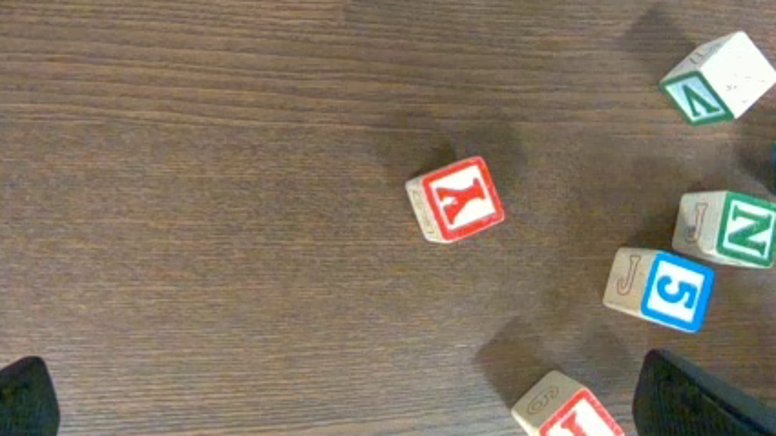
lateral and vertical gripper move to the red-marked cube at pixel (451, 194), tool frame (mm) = right: 43 / down: 44
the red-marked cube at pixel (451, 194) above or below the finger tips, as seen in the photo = above
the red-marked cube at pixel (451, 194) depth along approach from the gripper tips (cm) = 15.3
